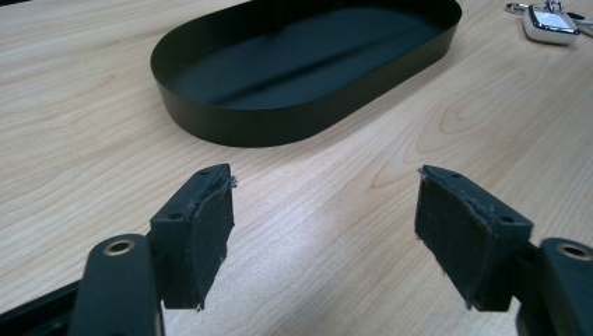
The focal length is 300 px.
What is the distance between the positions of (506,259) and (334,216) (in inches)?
3.92

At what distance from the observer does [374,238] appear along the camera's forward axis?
0.507 ft

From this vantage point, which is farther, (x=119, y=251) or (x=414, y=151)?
(x=414, y=151)

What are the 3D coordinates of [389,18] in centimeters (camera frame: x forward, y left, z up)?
(33.3, -10.2, 16.4)

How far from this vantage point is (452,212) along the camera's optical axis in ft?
0.264

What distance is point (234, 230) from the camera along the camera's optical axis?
157 mm

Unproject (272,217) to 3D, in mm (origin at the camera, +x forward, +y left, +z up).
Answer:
(162, 13, -26)

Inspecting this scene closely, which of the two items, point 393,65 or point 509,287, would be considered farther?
point 393,65

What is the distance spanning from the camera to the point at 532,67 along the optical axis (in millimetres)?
268

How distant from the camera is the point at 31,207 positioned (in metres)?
0.165

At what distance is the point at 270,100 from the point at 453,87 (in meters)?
0.149

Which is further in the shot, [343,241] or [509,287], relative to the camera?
[343,241]

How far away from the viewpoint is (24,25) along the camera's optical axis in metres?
0.319

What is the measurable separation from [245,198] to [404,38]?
0.239 metres

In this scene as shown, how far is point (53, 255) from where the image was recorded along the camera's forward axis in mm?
147

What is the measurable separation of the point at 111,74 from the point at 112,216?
0.497 feet

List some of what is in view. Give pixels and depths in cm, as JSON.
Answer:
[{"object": "car key", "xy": [553, 21], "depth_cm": 29.9}, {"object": "tray", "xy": [210, 126], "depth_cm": 18.9}]

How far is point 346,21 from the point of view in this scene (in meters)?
0.326
